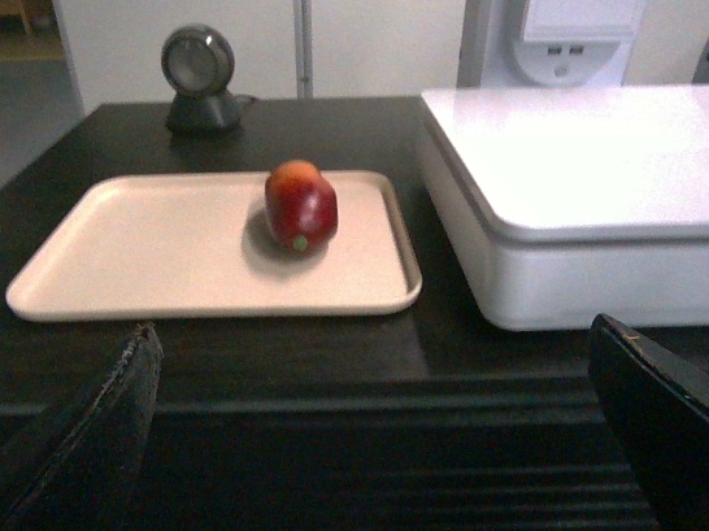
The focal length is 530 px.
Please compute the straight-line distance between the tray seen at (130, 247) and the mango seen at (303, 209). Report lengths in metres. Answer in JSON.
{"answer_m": 0.159}
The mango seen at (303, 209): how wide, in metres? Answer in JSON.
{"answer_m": 0.056}
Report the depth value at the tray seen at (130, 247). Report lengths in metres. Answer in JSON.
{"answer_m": 0.447}
